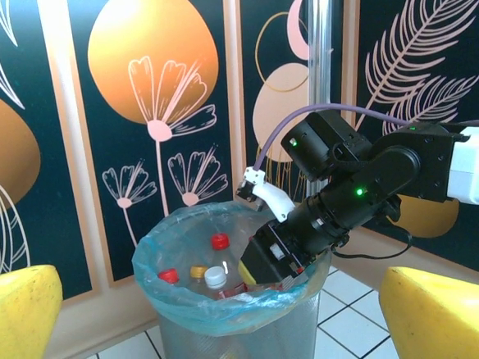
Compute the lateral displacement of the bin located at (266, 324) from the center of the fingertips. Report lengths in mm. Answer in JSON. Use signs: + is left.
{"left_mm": -52}
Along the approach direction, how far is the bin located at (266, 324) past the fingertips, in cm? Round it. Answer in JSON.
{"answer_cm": 16}
